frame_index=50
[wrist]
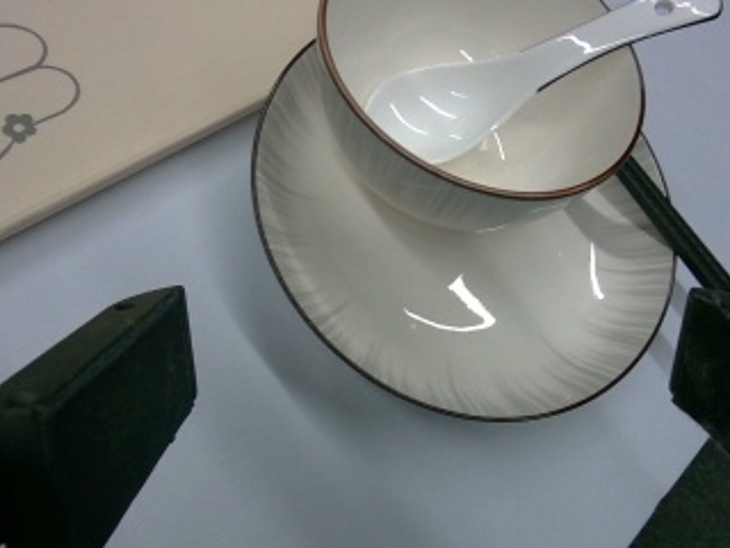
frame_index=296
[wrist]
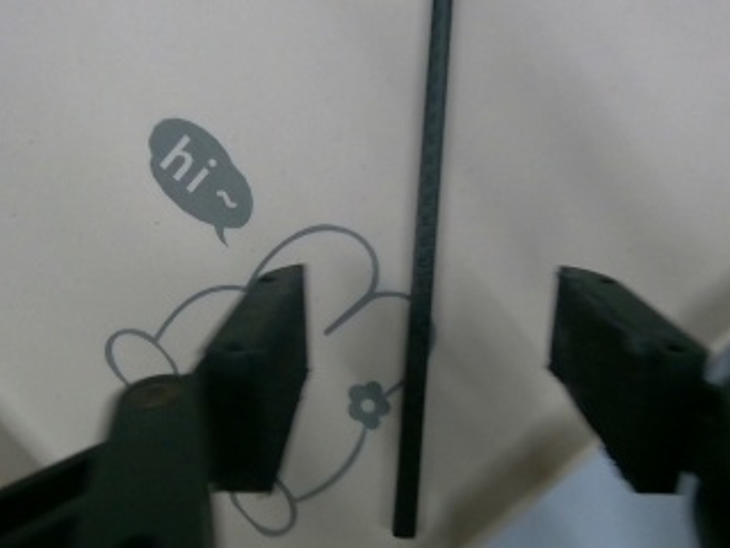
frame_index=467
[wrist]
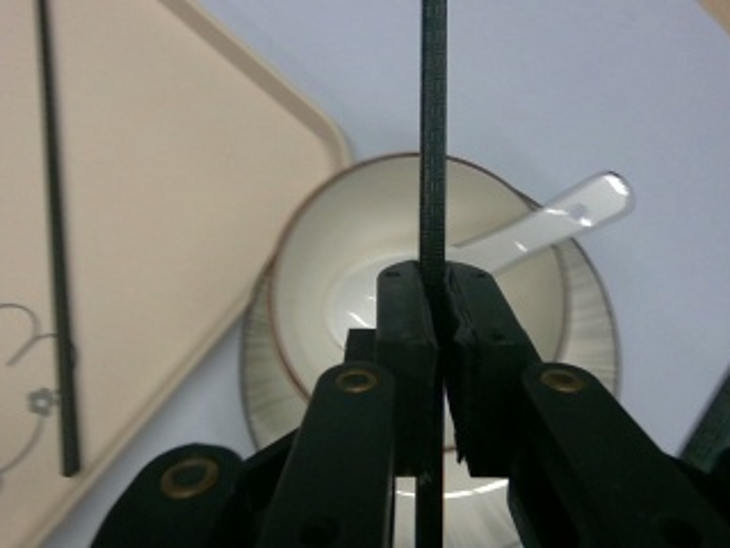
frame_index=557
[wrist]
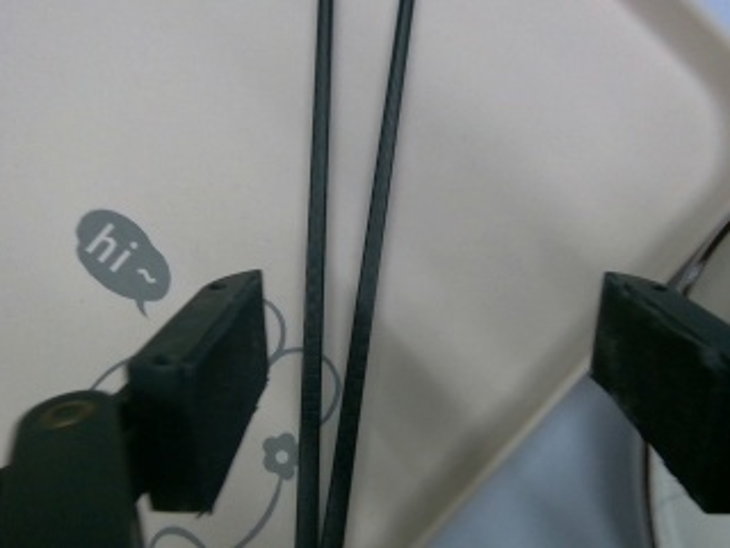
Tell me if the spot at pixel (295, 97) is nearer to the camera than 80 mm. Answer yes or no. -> no
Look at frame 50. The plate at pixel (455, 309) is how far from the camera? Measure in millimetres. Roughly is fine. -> It's 204 mm away.
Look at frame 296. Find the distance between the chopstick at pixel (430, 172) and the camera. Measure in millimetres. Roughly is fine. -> That's 123 mm.
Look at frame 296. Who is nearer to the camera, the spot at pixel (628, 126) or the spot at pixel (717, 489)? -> Pretty sure it's the spot at pixel (717, 489).
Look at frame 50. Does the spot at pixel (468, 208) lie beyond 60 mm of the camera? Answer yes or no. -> yes
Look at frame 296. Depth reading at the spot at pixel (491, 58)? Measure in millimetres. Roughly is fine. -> About 121 mm.
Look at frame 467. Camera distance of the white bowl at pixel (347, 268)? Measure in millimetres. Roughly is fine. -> The depth is 224 mm.
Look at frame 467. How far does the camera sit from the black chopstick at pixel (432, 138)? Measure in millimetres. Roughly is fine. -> Approximately 88 mm.
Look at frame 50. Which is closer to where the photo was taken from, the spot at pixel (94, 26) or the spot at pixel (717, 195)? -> the spot at pixel (94, 26)
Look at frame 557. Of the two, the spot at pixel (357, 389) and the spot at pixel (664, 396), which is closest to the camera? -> The spot at pixel (664, 396), I think.
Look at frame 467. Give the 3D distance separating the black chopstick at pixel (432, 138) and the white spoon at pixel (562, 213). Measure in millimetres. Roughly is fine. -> It's about 118 mm.
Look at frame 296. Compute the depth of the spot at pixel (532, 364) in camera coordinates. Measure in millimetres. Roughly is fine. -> Maybe 125 mm.
